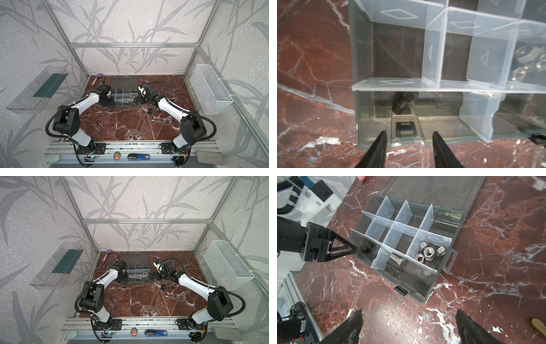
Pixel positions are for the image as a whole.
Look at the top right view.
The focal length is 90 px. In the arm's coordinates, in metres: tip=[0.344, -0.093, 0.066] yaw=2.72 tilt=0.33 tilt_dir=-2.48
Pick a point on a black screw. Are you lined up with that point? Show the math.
Black screw: pixel (402, 103)
Where the gripper would land: (404, 111)
Error right in the image ≈ -0.005 m
Error up in the image ≈ 0.020 m
Image right, in the arm's axes = (cos(yaw), sin(yaw)) = (cos(2.72), sin(2.72)) = (-0.912, 0.409)
Image up, in the arm's axes = (-sin(yaw), cos(yaw)) = (-0.409, -0.912)
Move = error right · image right + error up · image up = -0.005 · (-0.912, 0.409) + 0.020 · (-0.409, -0.912) = (-0.004, -0.020) m
Goal = tip + move = (0.344, -0.093) + (-0.004, -0.020) = (0.340, -0.113) m
Distance to move = √((-0.004)² + (-0.020)²) = 0.02040 m
Lined up (within 0.02 m)? 0.02040 ≥ 0.02, so no
